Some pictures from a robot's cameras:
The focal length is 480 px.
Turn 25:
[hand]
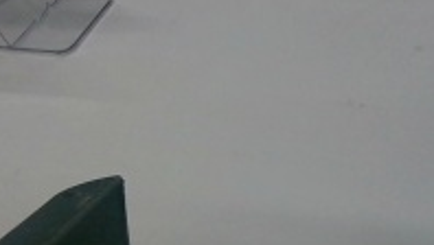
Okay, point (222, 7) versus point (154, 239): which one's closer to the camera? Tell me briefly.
Should be point (154, 239).
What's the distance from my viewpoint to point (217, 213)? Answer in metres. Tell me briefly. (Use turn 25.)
Roughly 0.199 m.
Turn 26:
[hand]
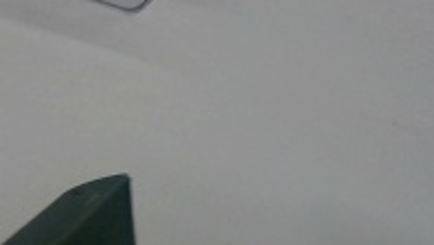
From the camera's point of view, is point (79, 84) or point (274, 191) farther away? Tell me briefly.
I think point (79, 84).
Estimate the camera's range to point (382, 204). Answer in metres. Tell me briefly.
The camera is 0.207 m from point (382, 204).
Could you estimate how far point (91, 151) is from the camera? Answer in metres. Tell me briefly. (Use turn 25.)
0.242 m, roughly.
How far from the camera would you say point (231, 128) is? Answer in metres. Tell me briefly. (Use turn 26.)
Looks like 0.245 m.
